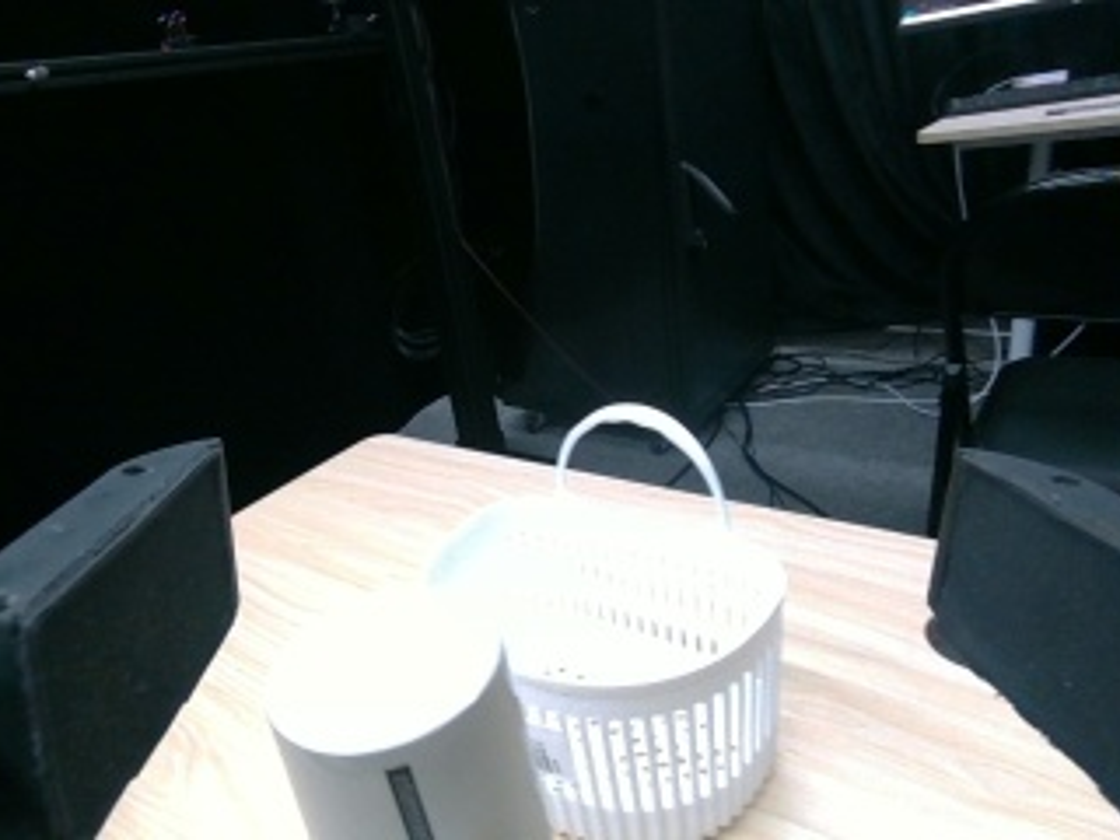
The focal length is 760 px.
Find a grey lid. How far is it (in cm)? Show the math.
Location: (407, 736)
Endpoints: (286, 763), (517, 705)
Span in the image = √((517 − 286)² + (763 − 705)²) = 238 px
Real span ≈ 5.1 cm
Depth = focal length × real span ÷ span in the image = 760 × 5.1 ÷ 238 = 16.3 cm
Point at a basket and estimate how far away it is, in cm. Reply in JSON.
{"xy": [645, 645], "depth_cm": 39.7}
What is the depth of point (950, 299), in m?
0.877
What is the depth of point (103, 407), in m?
1.263
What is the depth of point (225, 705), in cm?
44.3
